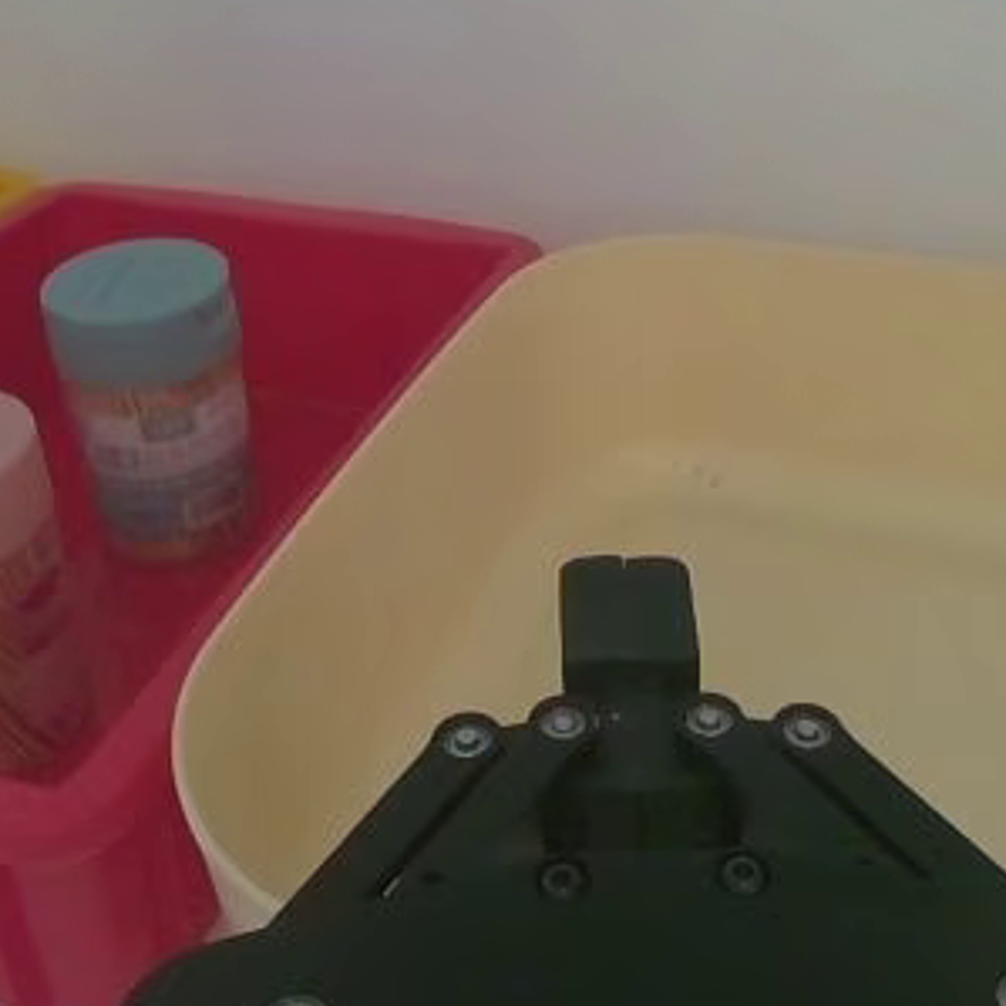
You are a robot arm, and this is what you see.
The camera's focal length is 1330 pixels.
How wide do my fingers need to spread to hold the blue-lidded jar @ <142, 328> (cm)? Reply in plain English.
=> The blue-lidded jar @ <142, 328> has a width of 4 centimeters.
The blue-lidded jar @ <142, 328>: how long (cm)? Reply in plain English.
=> The maximum extent of the blue-lidded jar @ <142, 328> is roughly 9 centimeters.
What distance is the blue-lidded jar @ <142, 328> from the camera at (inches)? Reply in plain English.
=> The estimated depth of the blue-lidded jar @ <142, 328> from the camera is 13 inches.
